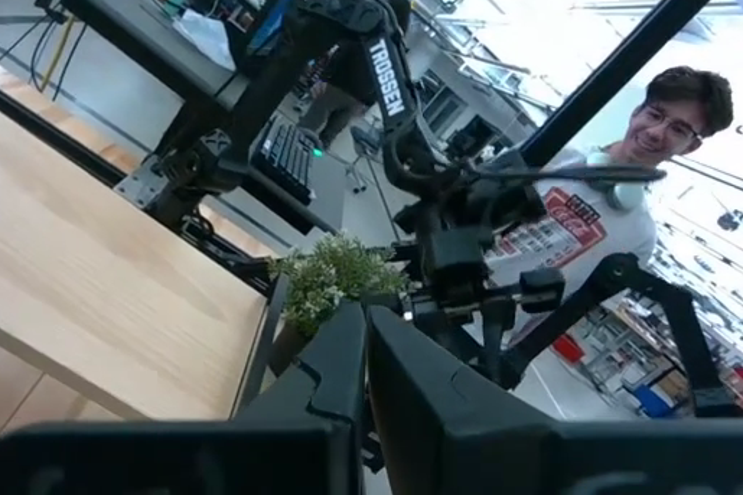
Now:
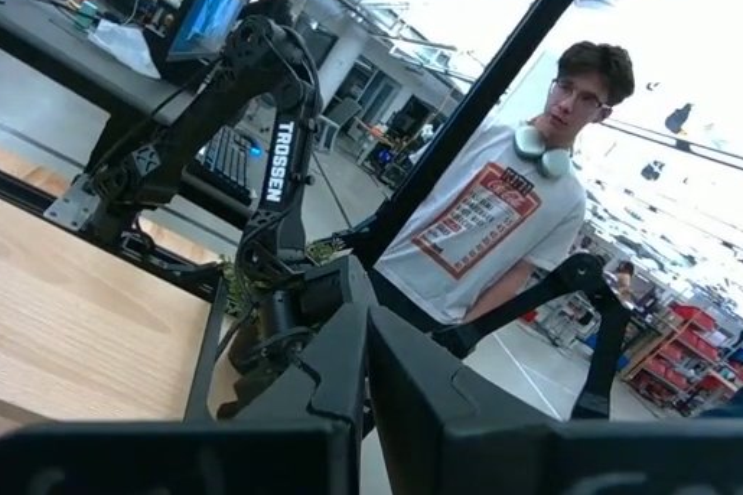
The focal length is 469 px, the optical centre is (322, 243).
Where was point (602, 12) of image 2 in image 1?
[698, 47]
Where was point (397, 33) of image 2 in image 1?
[469, 51]
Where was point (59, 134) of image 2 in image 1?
[132, 118]
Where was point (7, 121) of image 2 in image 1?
[87, 101]
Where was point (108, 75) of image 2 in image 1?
[188, 63]
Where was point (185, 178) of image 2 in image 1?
[249, 170]
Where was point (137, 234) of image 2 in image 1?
[197, 219]
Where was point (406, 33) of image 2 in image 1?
[478, 52]
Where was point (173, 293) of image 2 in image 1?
[230, 282]
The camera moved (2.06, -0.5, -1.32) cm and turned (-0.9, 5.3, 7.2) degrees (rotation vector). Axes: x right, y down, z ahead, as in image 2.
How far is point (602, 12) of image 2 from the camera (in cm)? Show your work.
Same point in image 1: (698, 47)
Lens distortion: small
Corrected for the turn = (698, 47) rotated by (0.9, -5.3, -7.2) degrees = (608, 11)
Parallax in x = 608 − 602 = 6 px, too small to triangulate
Estimated depth ≈ 368.5 cm
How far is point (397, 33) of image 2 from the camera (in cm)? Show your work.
Same point in image 1: (469, 51)
Lens distortion: small
Corrected for the turn = (469, 51) rotated by (0.9, -5.3, -7.2) degrees = (398, 33)
Parallax in x = 398 − 397 = 1 px, too small to triangulate
Estimated depth ≈ 446.5 cm
